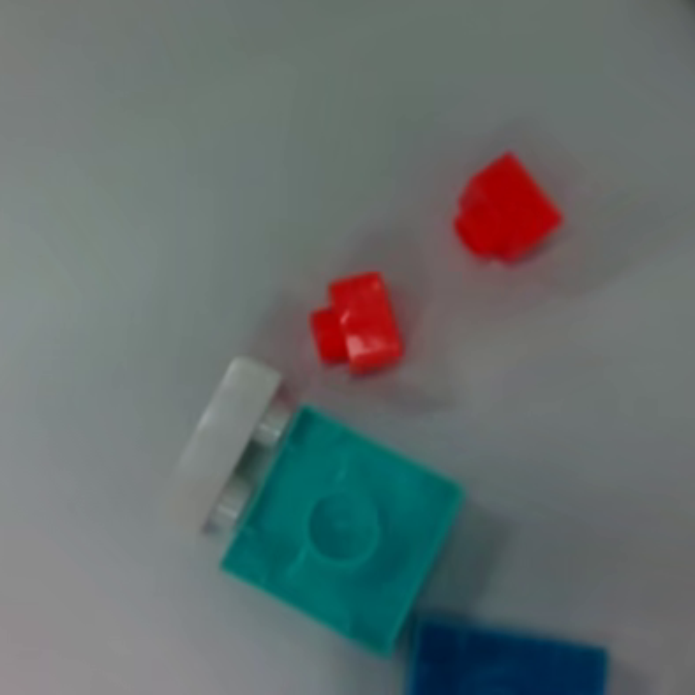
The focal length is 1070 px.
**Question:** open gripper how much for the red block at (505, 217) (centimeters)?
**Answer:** 1.7 centimeters

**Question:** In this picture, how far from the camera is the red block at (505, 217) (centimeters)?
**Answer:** 19.1 centimeters

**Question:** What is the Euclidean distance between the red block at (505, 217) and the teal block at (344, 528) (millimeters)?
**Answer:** 62 millimeters

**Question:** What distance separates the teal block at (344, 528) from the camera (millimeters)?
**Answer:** 186 millimeters

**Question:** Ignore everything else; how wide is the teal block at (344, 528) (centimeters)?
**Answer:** 3.2 centimeters

